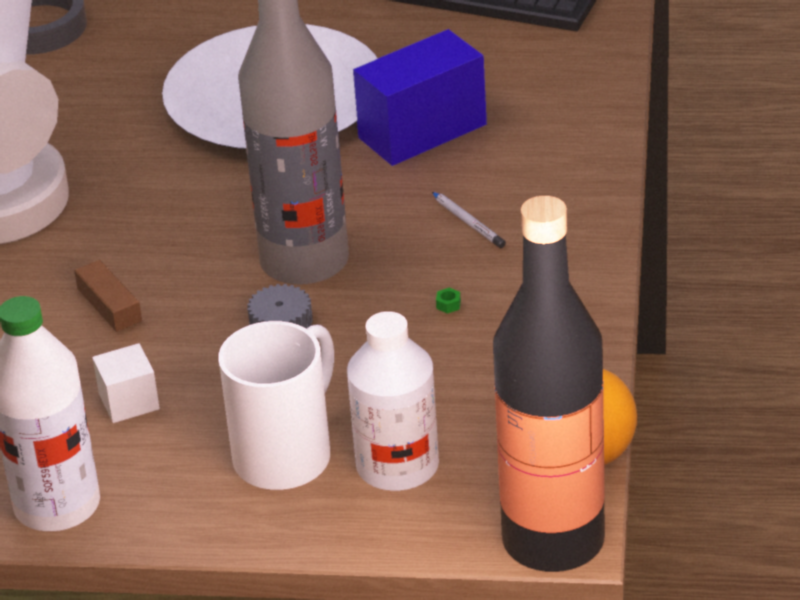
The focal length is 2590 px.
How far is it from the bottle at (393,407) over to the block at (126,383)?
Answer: Roughly 0.24 meters in a straight line.
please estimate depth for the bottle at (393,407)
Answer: Approximately 1.91 meters.
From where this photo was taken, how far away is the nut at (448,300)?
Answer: 2.13 meters or so.
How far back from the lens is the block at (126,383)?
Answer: It's 2.02 meters away.
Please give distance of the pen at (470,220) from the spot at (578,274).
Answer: Estimated: 0.11 meters.
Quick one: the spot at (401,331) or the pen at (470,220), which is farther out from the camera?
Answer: The more distant is the pen at (470,220).
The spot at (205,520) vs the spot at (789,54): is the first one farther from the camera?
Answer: no
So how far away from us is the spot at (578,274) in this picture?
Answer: About 2.15 meters.
